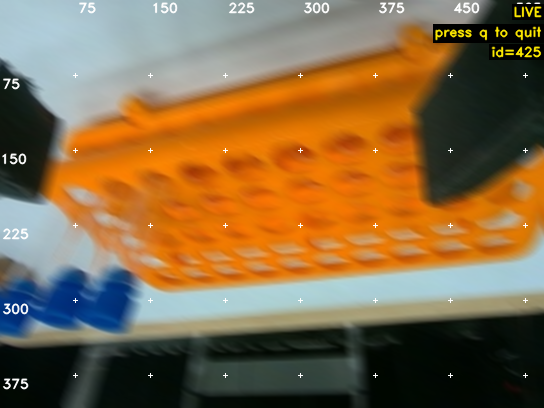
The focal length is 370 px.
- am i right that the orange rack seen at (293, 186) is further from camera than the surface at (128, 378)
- no
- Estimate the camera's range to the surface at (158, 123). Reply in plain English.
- Its depth is about 183 mm.
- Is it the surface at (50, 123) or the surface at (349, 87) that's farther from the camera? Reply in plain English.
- The surface at (349, 87) is more distant.
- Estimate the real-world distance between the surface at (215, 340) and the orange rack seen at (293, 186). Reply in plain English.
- That's roughly 2171 mm.
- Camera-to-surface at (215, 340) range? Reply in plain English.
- Around 2163 mm.
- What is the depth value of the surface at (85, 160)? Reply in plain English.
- Roughly 179 mm from the viewpoint.
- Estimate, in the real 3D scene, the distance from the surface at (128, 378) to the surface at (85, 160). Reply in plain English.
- It's about 2582 mm.
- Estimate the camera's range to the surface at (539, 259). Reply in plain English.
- Looks like 292 mm.
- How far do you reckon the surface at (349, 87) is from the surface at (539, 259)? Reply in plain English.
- 244 mm or so.
